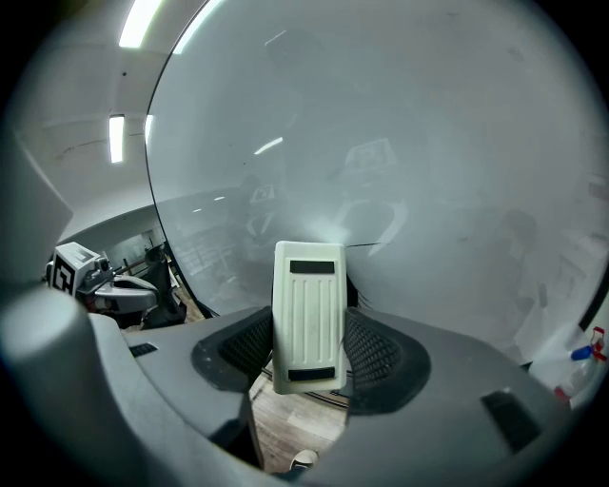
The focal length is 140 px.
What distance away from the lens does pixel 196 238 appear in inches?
11.20

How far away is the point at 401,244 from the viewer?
102 millimetres

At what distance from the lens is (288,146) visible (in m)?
0.11

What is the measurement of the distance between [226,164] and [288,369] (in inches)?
8.74

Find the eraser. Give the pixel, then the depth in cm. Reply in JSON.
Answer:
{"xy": [308, 327], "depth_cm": 9.2}

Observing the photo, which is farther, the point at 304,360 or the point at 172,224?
the point at 172,224

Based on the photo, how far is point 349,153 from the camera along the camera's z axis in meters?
0.10

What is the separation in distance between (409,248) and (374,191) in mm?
53

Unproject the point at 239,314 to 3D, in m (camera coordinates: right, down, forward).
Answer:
(-0.040, 0.044, 0.075)

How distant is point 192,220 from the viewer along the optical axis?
0.863 ft

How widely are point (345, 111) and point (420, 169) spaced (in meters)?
0.07

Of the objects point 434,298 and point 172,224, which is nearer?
point 434,298

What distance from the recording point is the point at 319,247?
10.1 centimetres

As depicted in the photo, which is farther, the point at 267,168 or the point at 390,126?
the point at 267,168

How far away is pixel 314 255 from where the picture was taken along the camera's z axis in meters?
0.10

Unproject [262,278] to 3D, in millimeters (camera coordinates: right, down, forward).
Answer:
(-66, 56, 205)

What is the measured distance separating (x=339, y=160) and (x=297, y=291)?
102 mm

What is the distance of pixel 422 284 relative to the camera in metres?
0.10
